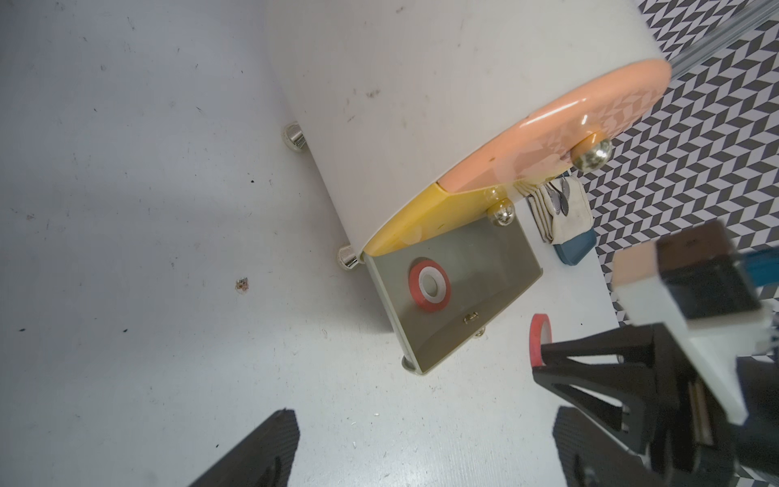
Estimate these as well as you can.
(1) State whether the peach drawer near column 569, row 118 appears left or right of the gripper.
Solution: Right.
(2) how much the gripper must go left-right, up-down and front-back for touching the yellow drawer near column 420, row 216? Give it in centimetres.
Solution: 1 centimeter to the right, then 4 centimeters up, then 8 centimeters forward.
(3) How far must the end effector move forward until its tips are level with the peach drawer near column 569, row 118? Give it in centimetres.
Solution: Approximately 6 centimeters.
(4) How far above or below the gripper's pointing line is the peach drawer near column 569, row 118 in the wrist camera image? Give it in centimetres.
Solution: 8 centimeters up.
